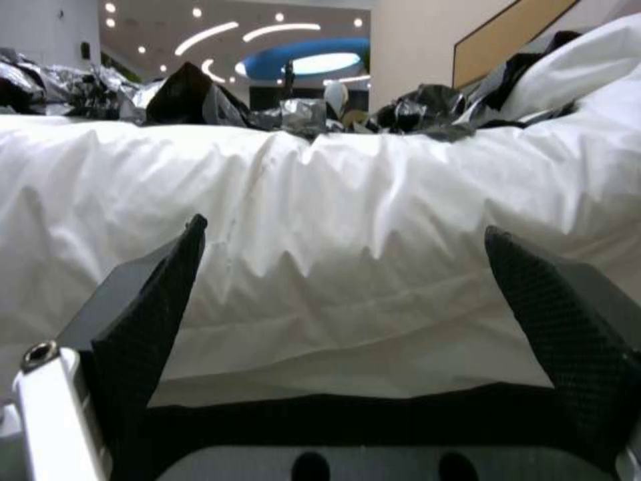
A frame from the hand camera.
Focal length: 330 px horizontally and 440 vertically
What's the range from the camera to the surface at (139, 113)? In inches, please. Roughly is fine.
14 in from the camera.
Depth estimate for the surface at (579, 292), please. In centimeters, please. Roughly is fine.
Maybe 8 cm.
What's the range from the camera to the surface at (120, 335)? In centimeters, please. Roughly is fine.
About 8 cm from the camera.
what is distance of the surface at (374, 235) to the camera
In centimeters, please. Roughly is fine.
The surface at (374, 235) sits about 27 cm away.
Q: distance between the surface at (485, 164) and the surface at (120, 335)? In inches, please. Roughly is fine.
Roughly 12 in.
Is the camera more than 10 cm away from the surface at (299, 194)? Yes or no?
Yes
